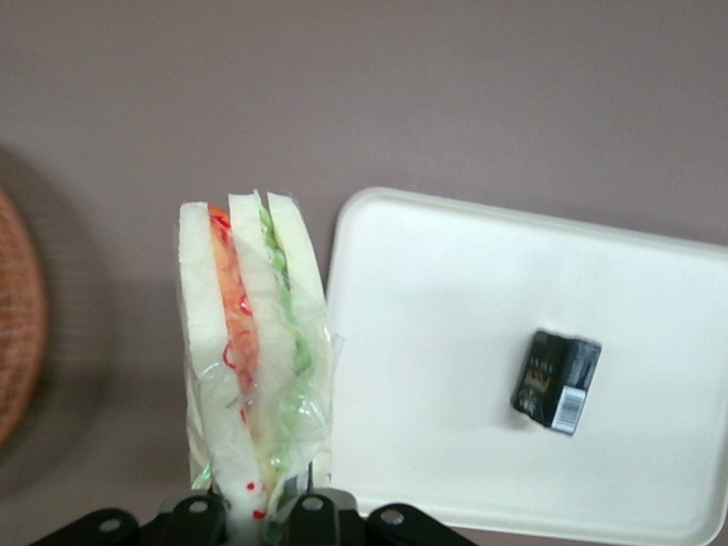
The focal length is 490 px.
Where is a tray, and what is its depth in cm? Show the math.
Position in the image: (443, 285)
Edges: (510, 531), (552, 218)
Apparent size = √((552 − 510)² + (531 − 218)²) = 316 px
Physical size ≈ 26.8 cm
Distance from the camera = focal length × physical size / apparent size = 490 × 26.8 / 316 = 41.6 cm
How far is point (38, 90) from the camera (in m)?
0.369
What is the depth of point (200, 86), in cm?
37.9
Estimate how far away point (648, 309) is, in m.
0.418
